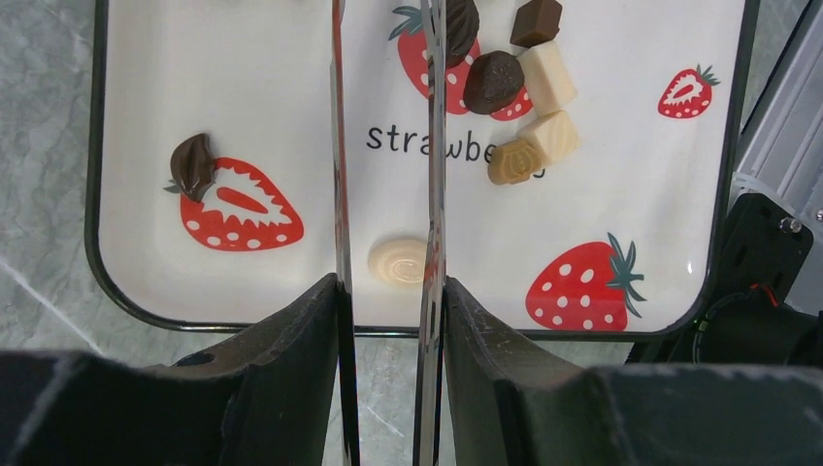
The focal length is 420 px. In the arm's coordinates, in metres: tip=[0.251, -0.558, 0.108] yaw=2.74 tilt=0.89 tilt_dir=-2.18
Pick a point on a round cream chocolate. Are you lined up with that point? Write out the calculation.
Round cream chocolate: at (396, 260)
Where the gripper would land if it went straight down: (361, 263)
Error right in the image ≈ 0.019 m
Error up in the image ≈ 0.002 m
Image right, in the arm's axes = (cos(yaw), sin(yaw)) = (cos(2.74), sin(2.74)) = (-0.920, 0.391)
Image up, in the arm's axes = (-sin(yaw), cos(yaw)) = (-0.391, -0.920)
Move = error right · image right + error up · image up = 0.019 · (-0.920, 0.391) + 0.002 · (-0.391, -0.920) = (-0.018, 0.006) m
New position = tip + move = (0.251, -0.558) + (-0.018, 0.006) = (0.233, -0.552) m
Distance to move = √((-0.018)² + 0.006²) = 0.019 m
Lined up (within 0.02 m)? 0.019 < 0.02, so yes
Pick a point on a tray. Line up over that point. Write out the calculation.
Tray: at (147, 87)
Where the gripper would land if it went straight down: (361, 263)
Error right in the image ≈ -0.102 m
Error up in the image ≈ 0.083 m
Image right, in the arm's axes = (cos(yaw), sin(yaw)) = (cos(2.74), sin(2.74)) = (-0.920, 0.391)
Image up, in the arm's axes = (-sin(yaw), cos(yaw)) = (-0.391, -0.920)
Move = error right · image right + error up · image up = -0.102 · (-0.920, 0.391) + 0.083 · (-0.391, -0.920) = (0.061, -0.116) m
New position = tip + move = (0.251, -0.558) + (0.061, -0.116) = (0.312, -0.674) m
Distance to move = √(0.061² + (-0.116)²) = 0.131 m
Already lined up (within 0.02 m)? 0.131 ≥ 0.02, so no
